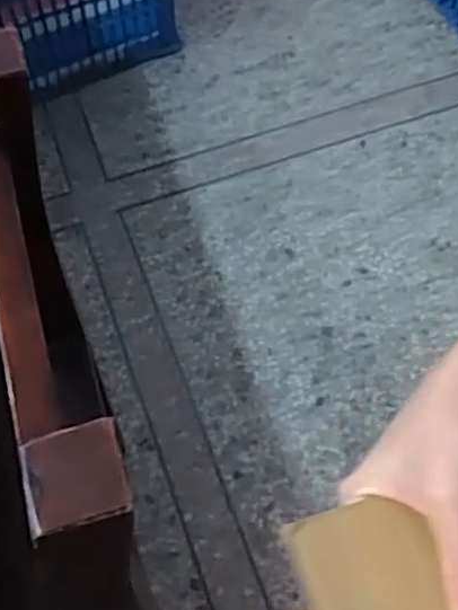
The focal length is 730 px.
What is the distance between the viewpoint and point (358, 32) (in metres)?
1.782

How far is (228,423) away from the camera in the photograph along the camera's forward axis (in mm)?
1242

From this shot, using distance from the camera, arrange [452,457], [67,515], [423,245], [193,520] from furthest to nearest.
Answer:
[423,245] → [193,520] → [67,515] → [452,457]

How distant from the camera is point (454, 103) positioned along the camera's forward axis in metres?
1.650

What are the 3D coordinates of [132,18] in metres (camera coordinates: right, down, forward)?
(-0.209, -0.619, 1.592)

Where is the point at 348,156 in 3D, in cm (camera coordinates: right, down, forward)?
(25.3, -31.5, 156.6)

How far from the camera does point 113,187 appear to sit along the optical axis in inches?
59.78

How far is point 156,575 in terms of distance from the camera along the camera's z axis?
1.097m

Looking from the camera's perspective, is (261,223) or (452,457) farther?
(261,223)

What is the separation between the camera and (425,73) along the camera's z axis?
5.599 feet

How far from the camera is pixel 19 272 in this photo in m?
0.513

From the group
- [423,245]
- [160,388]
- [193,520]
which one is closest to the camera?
[193,520]

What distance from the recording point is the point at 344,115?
163.3 cm

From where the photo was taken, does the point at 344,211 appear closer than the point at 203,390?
No

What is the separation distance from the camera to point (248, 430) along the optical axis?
1235mm

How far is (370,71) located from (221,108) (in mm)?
373

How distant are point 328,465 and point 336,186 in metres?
0.603

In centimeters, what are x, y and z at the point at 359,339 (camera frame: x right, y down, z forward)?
(23.6, 6.5, 132.5)

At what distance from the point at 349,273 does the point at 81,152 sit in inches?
24.44

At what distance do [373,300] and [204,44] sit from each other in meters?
0.773

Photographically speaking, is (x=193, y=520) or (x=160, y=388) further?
(x=160, y=388)

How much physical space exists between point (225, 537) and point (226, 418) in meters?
0.201

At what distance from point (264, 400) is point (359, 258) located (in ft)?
1.167
